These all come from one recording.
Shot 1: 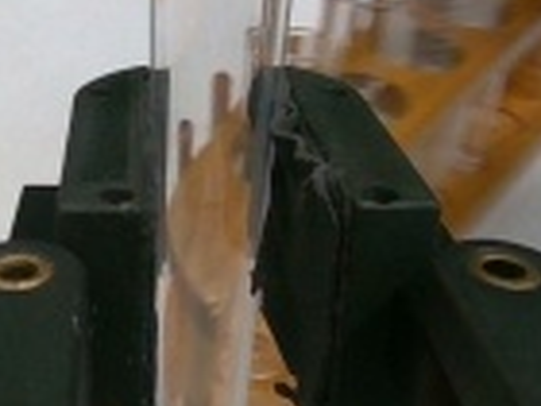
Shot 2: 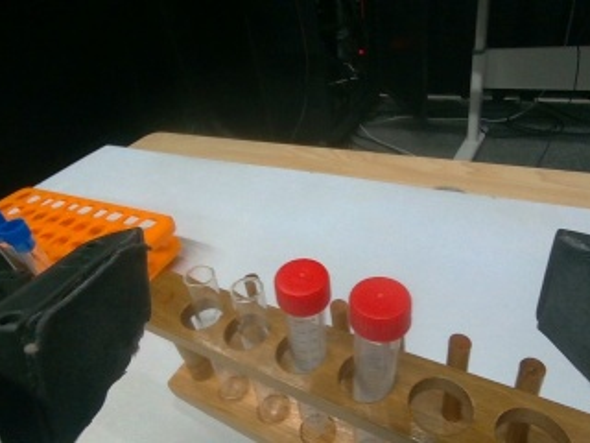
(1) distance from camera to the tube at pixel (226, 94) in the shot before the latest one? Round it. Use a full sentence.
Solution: The camera is 0.07 m from the tube at pixel (226, 94) in the shot before the latest one.
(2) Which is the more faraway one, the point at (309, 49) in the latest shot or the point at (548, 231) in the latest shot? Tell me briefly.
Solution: The point at (309, 49) in the latest shot is farther.
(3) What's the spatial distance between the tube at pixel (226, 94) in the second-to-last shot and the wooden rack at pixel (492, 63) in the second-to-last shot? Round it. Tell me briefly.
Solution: About 0.17 m, straight-line.
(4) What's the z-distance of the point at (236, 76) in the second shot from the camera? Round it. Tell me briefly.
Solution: Maybe 1.65 m.
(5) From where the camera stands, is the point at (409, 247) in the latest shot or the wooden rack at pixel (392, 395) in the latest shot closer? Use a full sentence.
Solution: The wooden rack at pixel (392, 395) in the latest shot is in front.
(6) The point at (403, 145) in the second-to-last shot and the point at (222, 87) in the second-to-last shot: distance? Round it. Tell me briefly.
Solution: About 0.13 m apart.
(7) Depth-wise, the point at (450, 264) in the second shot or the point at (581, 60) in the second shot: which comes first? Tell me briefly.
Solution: The point at (450, 264) in the second shot, I think.
